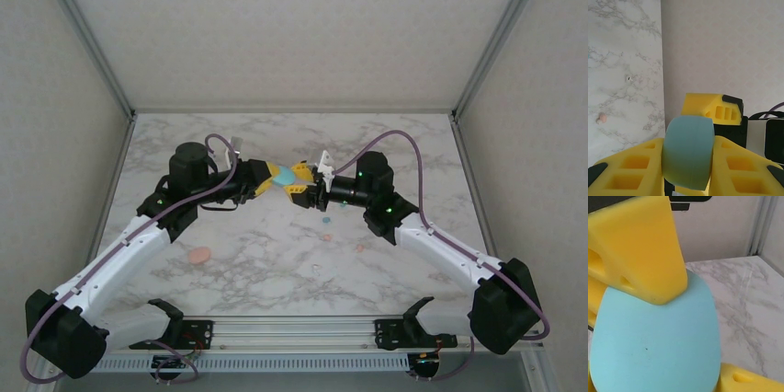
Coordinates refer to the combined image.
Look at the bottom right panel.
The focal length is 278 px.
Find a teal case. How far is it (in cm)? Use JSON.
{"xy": [657, 353], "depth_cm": 8.3}
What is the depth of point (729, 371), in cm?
8.3
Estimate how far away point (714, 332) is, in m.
0.089
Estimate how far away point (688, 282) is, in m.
0.105
